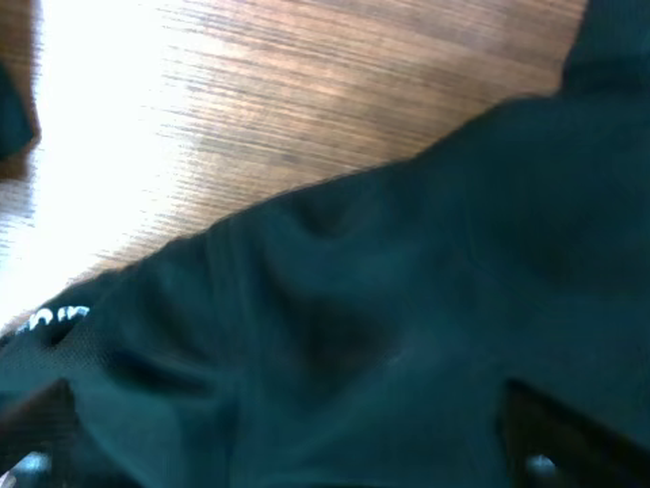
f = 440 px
Operator: Quick one: depth of point (565, 132) in centimeters? Roughly is fine. Tell me briefly.
Robot: Somewhere near 13 centimetres.
Operator: For this image, determine the depth of point (245, 91). I need it in centimeters. Roughly is fine. Tell me briefly.
Robot: Roughly 12 centimetres from the viewpoint.
Operator: Calculate the distance from point (620, 201) to point (69, 289). I need it in centimeters. Roughly is fine. Tell me briefly.
Robot: The distance is about 17 centimetres.
Operator: How far off is point (48, 111) from whoever took this picture in centimeters? Roughly is fine. Tell me briefly.
Robot: 12 centimetres, roughly.
Operator: Point (192, 220) is how far from the camera in centimeters? Roughly is fine. Tell me briefly.
Robot: 13 centimetres, roughly.
Operator: Can you tell how far point (620, 201) is from the camera in centimeters? Roughly is fine. Tell me briefly.
Robot: Estimated at 14 centimetres.
Operator: Tell me if point (69, 289) is beyond 5 centimetres from the camera. Write 1 for yes and 0 for no.
Robot: 1
